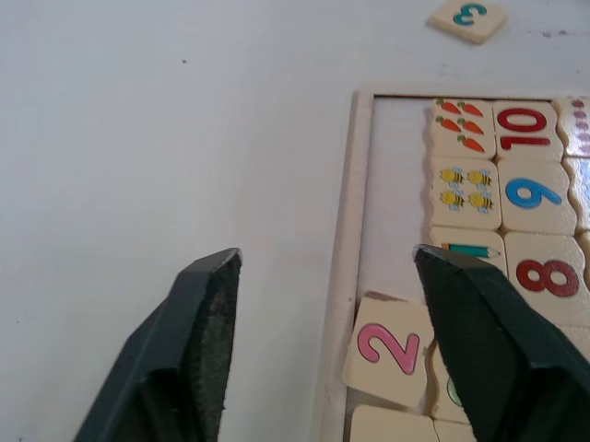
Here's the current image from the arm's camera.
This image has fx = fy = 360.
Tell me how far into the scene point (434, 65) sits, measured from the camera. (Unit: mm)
Around 200 millimeters.
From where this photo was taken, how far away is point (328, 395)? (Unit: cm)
Maybe 12.7 centimeters.
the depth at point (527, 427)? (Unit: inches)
About 2.3 inches.
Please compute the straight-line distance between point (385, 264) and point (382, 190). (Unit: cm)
Roughly 3.7 centimeters.
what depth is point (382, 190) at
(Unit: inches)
Somewhere near 6.5 inches.
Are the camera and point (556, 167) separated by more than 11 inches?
no
